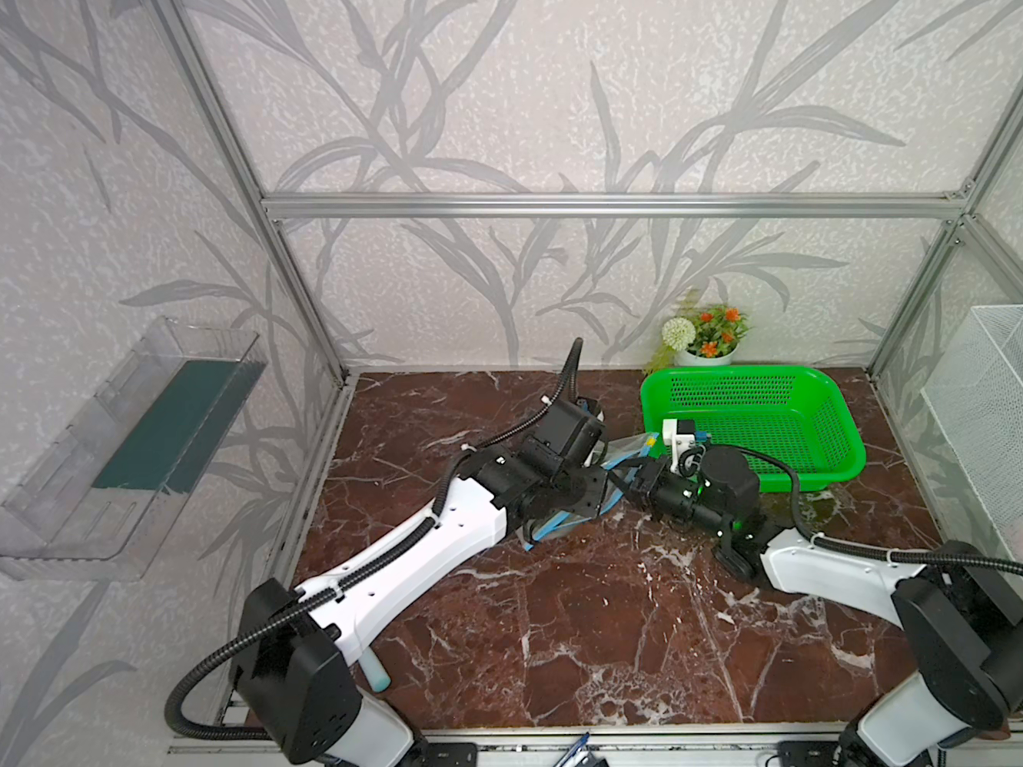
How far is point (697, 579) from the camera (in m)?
0.925
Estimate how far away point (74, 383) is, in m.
0.634
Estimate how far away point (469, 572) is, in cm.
93.9
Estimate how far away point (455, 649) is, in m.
0.858
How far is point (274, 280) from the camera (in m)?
1.037
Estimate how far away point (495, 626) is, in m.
0.879
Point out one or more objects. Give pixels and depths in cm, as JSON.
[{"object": "small flower pot", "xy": [712, 337], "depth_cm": 109.2}]
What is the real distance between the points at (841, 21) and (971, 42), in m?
0.194
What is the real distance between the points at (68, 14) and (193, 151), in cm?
20.6
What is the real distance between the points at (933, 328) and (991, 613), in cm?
76.2
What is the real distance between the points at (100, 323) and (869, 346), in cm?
131.4
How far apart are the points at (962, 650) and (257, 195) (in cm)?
111.3
